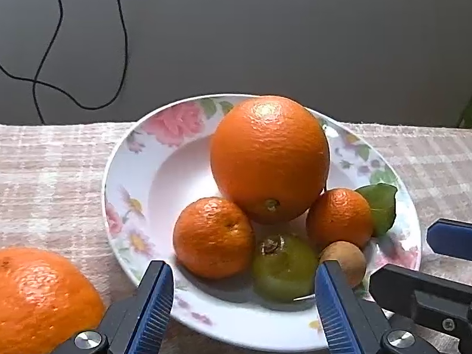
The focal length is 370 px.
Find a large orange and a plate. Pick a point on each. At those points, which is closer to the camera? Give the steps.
Large orange: pixel (269, 146), depth ≈ 17.6 cm
Plate: pixel (157, 170), depth ≈ 20.8 cm
Depths: 17.6 < 20.8
Answer: large orange
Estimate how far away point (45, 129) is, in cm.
24.4
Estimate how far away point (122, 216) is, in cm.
16.8
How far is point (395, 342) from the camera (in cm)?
7.5
